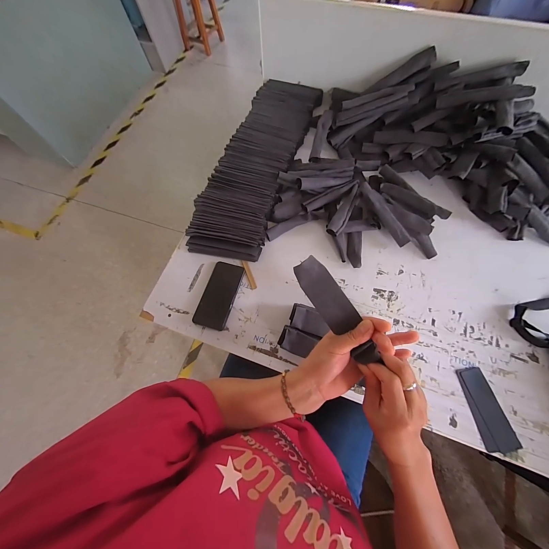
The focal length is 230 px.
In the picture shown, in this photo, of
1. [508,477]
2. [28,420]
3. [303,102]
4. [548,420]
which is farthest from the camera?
[28,420]

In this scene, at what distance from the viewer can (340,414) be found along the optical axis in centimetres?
55.5

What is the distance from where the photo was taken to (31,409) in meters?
1.231

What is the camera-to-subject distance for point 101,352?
134.6cm

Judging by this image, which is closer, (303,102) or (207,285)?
(207,285)

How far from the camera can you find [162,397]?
12.68 inches

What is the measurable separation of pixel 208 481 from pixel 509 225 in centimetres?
83.2

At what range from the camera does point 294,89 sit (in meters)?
0.778

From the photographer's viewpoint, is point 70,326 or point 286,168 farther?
point 70,326

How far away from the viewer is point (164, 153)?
1.821m

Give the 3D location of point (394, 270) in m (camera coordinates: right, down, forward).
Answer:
(0.305, -0.010, 0.588)

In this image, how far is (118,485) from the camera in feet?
0.569

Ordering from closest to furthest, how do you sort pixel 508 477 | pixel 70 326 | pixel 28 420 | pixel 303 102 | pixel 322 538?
pixel 322 538, pixel 303 102, pixel 508 477, pixel 28 420, pixel 70 326

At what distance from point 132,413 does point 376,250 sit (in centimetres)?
59.4

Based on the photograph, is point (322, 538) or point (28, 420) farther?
point (28, 420)

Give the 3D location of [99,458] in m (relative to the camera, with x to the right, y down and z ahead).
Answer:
(-0.136, 0.144, 0.181)

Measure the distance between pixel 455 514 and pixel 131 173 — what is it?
2.769 metres

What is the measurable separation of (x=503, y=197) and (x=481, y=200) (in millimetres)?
41

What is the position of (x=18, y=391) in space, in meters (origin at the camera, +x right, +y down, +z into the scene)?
(-1.424, 0.649, 1.286)

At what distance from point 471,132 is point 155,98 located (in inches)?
98.03

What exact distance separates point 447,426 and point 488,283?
34.8cm

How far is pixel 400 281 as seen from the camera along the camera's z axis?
0.576m

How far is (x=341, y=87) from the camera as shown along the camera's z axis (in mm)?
751
